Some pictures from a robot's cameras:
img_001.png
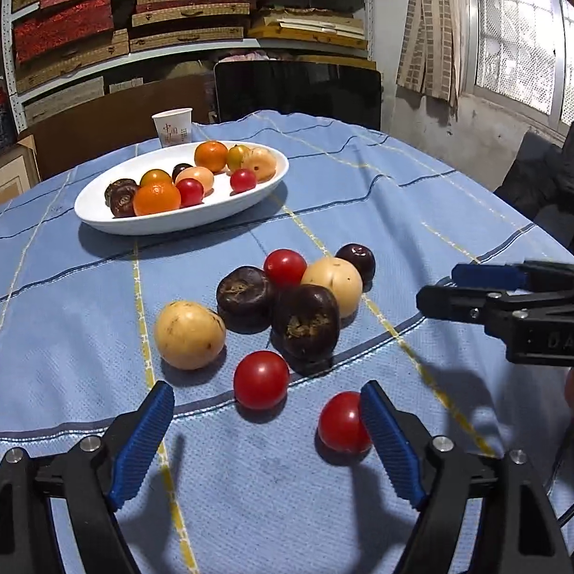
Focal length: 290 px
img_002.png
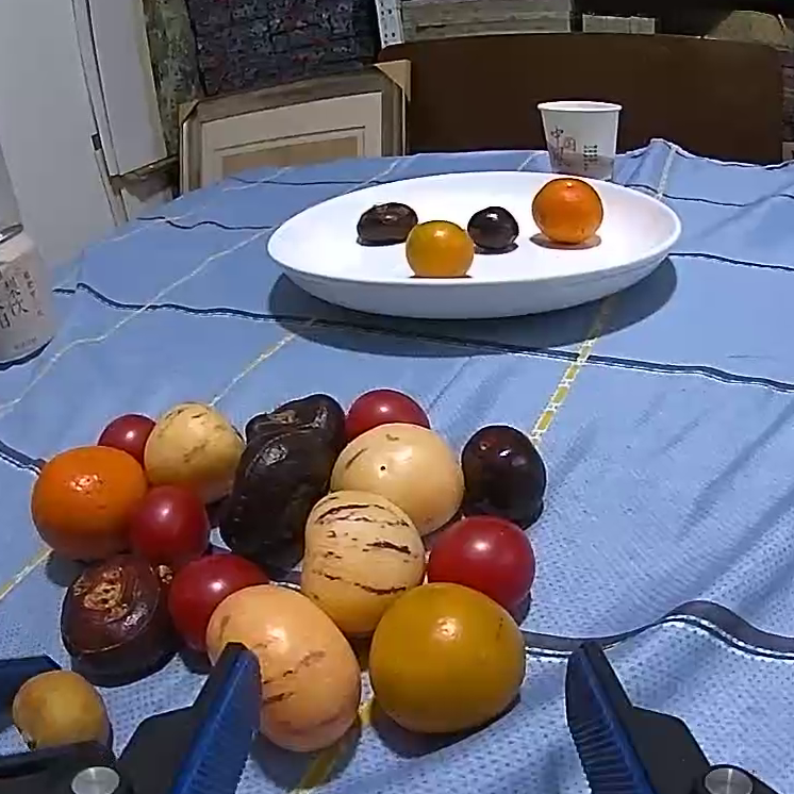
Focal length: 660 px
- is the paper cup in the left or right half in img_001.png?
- Left
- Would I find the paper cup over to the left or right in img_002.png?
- Right
